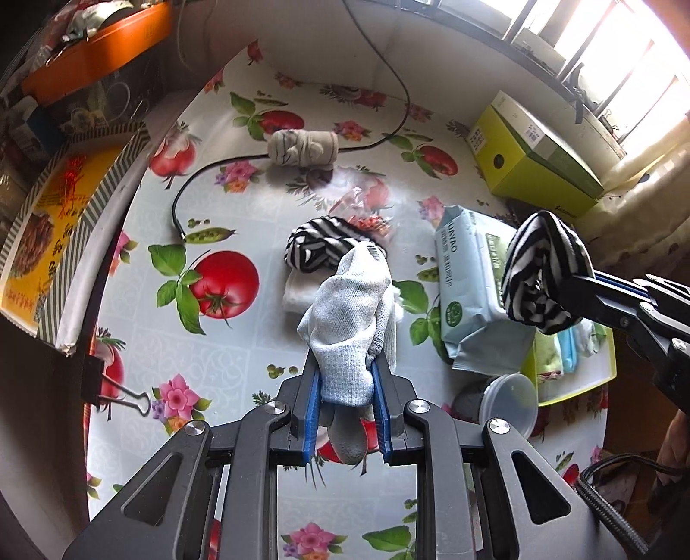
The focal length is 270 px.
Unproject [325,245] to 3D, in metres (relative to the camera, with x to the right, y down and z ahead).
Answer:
(-0.015, -0.035, 0.215)

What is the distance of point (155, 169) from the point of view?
220 mm

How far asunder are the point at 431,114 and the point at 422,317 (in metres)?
0.40

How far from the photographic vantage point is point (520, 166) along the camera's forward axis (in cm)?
30.0

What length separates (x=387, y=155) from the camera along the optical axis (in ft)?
1.10

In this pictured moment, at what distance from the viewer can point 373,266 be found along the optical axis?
0.379 feet

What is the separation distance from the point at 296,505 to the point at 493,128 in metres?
0.56

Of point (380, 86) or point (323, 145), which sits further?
point (380, 86)

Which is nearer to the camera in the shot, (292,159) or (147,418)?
(147,418)

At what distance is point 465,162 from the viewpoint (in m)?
0.38

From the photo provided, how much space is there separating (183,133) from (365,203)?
24.5 cm

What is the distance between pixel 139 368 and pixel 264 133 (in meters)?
0.32

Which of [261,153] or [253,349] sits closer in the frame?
[253,349]

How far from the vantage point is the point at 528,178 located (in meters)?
0.32

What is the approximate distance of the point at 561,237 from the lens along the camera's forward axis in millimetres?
88

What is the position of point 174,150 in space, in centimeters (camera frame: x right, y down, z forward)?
(-20.0, -16.4, 23.7)

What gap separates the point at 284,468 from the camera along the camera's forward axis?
0.18m
